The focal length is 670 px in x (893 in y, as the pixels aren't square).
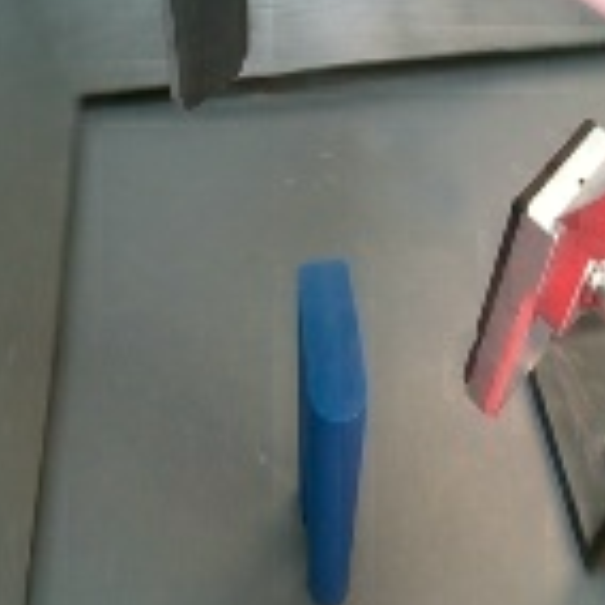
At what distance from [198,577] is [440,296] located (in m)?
0.145

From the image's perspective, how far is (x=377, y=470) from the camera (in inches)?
10.58

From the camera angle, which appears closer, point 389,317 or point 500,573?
point 500,573

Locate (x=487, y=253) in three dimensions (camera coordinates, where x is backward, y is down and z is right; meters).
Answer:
(-0.324, -0.018, 0.089)

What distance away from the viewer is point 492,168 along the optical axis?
35.2cm

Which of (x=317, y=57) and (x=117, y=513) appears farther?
(x=317, y=57)

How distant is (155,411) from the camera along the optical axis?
28.1 cm

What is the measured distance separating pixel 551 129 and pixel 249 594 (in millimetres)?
248

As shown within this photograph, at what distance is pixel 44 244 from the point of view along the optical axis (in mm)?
304

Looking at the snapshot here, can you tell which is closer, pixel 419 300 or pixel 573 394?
pixel 573 394

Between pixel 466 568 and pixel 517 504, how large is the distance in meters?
0.030

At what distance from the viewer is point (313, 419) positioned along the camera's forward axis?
6.63 inches

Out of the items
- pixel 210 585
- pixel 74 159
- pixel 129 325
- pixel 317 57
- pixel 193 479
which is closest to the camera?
pixel 210 585

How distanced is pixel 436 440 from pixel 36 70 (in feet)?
0.797

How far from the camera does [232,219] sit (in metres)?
0.333

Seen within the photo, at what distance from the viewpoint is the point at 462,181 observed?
347 mm

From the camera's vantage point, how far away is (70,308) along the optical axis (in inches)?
12.07

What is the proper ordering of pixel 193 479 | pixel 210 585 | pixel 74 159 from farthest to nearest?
1. pixel 74 159
2. pixel 193 479
3. pixel 210 585

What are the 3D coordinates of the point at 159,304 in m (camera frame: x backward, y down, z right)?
(-0.308, 0.001, -0.066)

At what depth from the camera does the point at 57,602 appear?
24.2cm

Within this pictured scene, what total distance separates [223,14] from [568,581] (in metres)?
0.201

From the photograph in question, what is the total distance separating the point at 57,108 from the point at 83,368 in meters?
0.115

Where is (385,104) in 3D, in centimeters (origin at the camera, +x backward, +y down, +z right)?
(-37.5, -8.2, 4.6)
